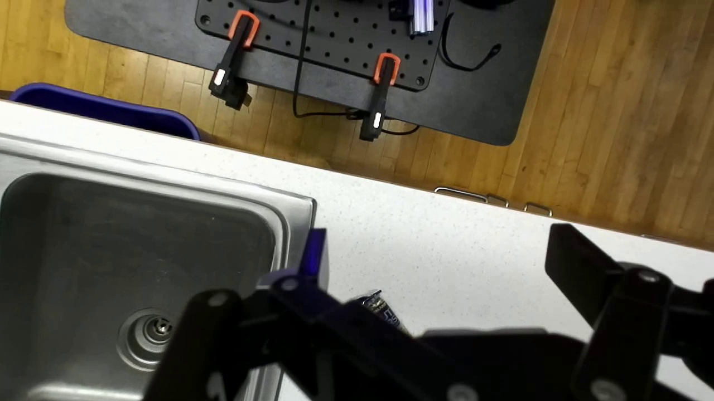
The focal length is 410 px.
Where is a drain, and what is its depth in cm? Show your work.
Location: (147, 327)
Endpoints: (131, 366), (155, 309)
Span in pixels = √((155 - 131)² + (366 - 309)²) = 62 px
Physical span ≈ 11.3 cm
Depth = focal length · physical span / span in pixels = 410 · 11.3 / 62 = 74.7 cm
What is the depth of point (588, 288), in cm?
12.8
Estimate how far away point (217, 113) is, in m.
1.369
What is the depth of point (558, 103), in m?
1.511
